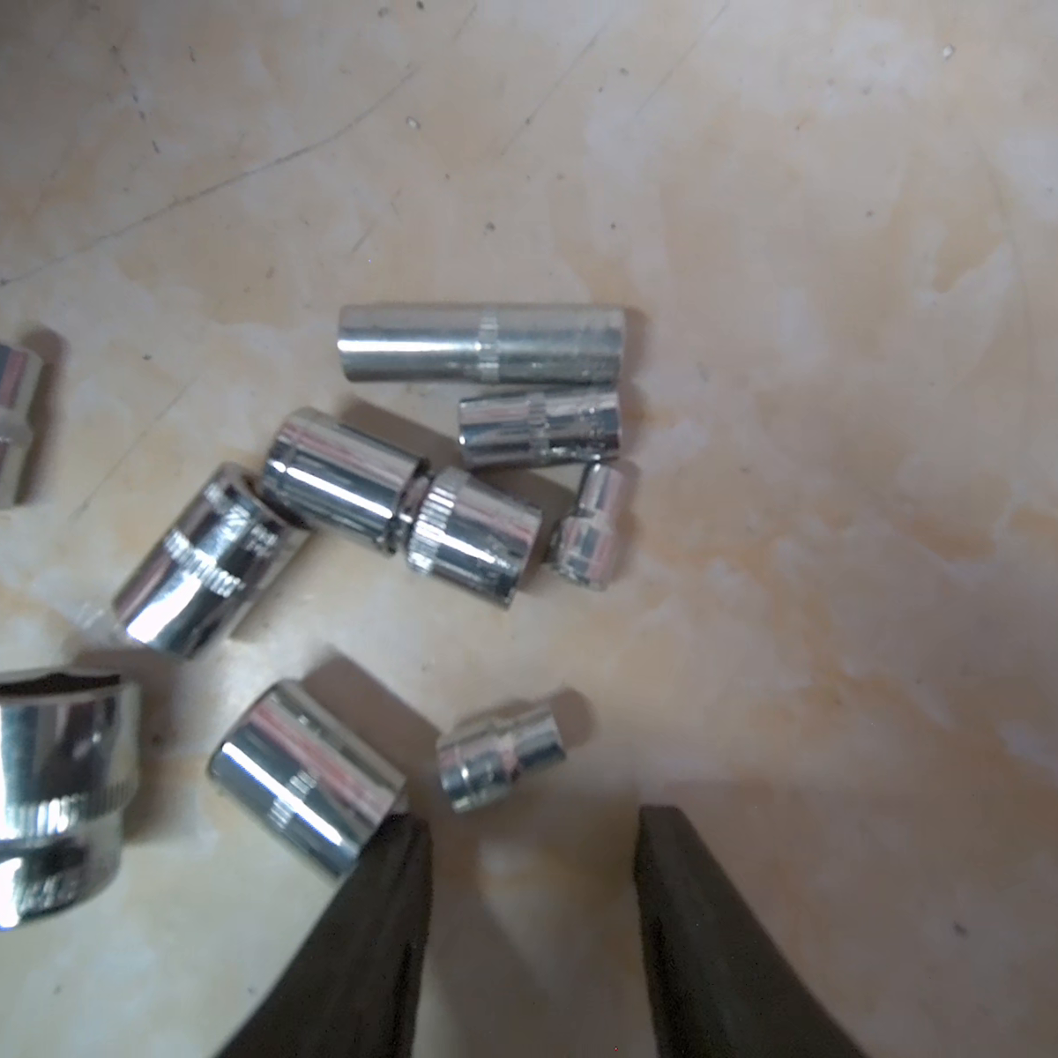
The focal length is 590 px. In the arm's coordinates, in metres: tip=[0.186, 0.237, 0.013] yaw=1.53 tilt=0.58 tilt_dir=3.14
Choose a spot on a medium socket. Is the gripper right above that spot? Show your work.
Medium socket: at (316, 780)
Spot straight below the gripper: (529, 842)
Offset right in the picture: about -0.033 m
Offset up in the picture: about 0.013 m
Picture right, in the arm's axes = (cos(yaw), sin(yaw)) = (cos(1.53), sin(1.53)) = (0.041, 0.999)
Picture up, in the arm's axes = (-sin(yaw), cos(yaw)) = (-0.999, 0.041)
Move = offset right * picture right + offset up * picture up = -0.033 * (0.041, 0.999) + 0.013 * (-0.999, 0.041) = (-0.014, -0.032) m
New position = tip + move = (0.186, 0.237) + (-0.014, -0.032) = (0.172, 0.205) m
Length of the move = sqrt((-0.014)^2 + (-0.032)^2) = 0.035 m
Lined up (within 0.02 m)? 0.035 >= 0.02, so no
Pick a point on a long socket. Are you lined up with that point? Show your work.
Long socket: at (478, 343)
Spot straight below the gripper: (529, 842)
Offset right in the picture: about -0.009 m
Offset up in the picture: about 0.078 m
Picture right, in the arm's axes = (cos(yaw), sin(yaw)) = (cos(1.53), sin(1.53)) = (0.041, 0.999)
Picture up, in the arm's axes = (-sin(yaw), cos(yaw)) = (-0.999, 0.041)
Move = offset right * picture right + offset up * picture up = -0.009 * (0.041, 0.999) + 0.078 * (-0.999, 0.041) = (-0.078, -0.006) m
New position = tip + move = (0.186, 0.237) + (-0.078, -0.006) = (0.108, 0.231) m
Length of the move = sqrt((-0.078)^2 + (-0.006)^2) = 0.078 m
Lined up (within 0.02 m)? 0.078 >= 0.02, so no
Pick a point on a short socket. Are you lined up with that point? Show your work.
Short socket: at (502, 751)
Spot straight below the gripper: (529, 842)
Offset right in the picture: about -0.005 m
Offset up in the picture: about 0.016 m
Picture right, in the arm's axes = (cos(yaw), sin(yaw)) = (cos(1.53), sin(1.53)) = (0.041, 0.999)
Picture up, in the arm's axes = (-sin(yaw), cos(yaw)) = (-0.999, 0.041)
Move = offset right * picture right + offset up * picture up = -0.005 * (0.041, 0.999) + 0.016 * (-0.999, 0.041) = (-0.016, -0.004) m
New position = tip + move = (0.186, 0.237) + (-0.016, -0.004) = (0.170, 0.233) m
Length of the move = sqrt((-0.016)^2 + (-0.004)^2) = 0.016 m
Lined up (within 0.02 m)? 0.016 < 0.02, so yes
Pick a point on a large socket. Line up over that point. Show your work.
Large socket: at (32, 797)
Spot straight below the gripper: (529, 842)
Offset right in the picture: about -0.070 m
Offset up in the picture: about 0.012 m
Picture right, in the arm's axes = (cos(yaw), sin(yaw)) = (cos(1.53), sin(1.53)) = (0.041, 0.999)
Picture up, in the arm's axes = (-sin(yaw), cos(yaw)) = (-0.999, 0.041)
Move = offset right * picture right + offset up * picture up = -0.070 * (0.041, 0.999) + 0.012 * (-0.999, 0.041) = (-0.015, -0.069) m
New position = tip + move = (0.186, 0.237) + (-0.015, -0.069) = (0.171, 0.168) m
Length of the move = sqrt((-0.015)^2 + (-0.069)^2) = 0.071 m
Lined up before the move (within 0.02 m)? 0.071 >= 0.02, so no
